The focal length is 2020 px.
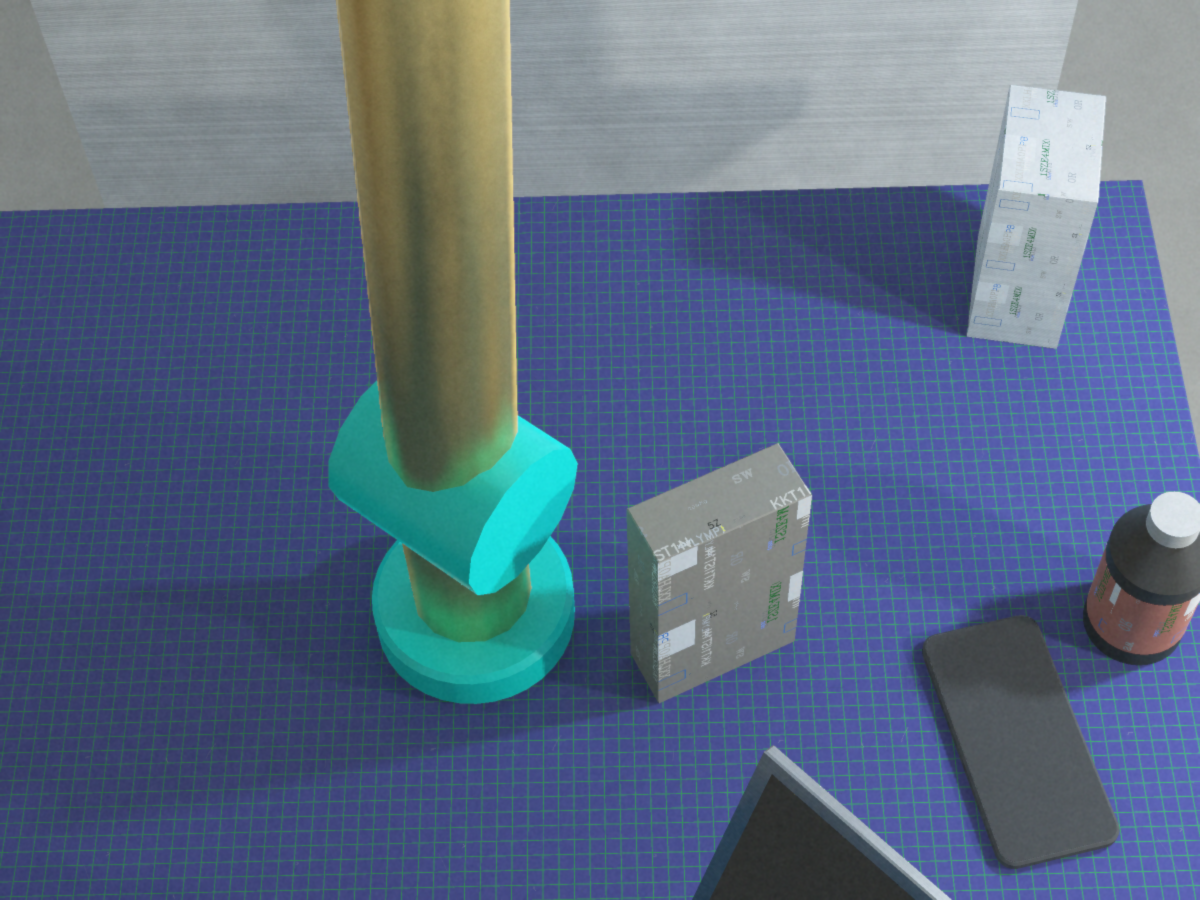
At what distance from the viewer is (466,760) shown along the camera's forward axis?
4.012ft

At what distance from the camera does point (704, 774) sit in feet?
3.982

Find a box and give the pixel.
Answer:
(1036, 215)

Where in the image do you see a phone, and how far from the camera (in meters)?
(1019, 742), 1.211 meters

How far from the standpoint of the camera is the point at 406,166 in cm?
88.5

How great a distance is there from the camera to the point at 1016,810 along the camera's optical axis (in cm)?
118.7

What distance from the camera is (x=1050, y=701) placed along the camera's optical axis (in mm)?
1225

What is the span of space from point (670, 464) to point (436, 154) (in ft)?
1.606

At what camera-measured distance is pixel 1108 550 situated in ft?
3.905

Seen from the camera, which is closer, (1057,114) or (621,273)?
(1057,114)

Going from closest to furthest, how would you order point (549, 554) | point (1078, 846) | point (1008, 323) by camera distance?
1. point (1078, 846)
2. point (549, 554)
3. point (1008, 323)

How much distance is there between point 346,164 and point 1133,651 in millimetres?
919

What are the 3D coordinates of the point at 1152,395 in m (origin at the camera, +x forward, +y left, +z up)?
(1.353, -0.370, 0.037)

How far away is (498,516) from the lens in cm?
108.1

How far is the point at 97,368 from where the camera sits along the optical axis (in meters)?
1.388

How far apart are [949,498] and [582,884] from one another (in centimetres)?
35.2

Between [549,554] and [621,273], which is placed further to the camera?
[621,273]

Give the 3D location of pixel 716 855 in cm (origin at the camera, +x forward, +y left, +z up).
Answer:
(105.3, -6.1, -21.1)

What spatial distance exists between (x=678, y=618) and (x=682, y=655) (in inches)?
1.95
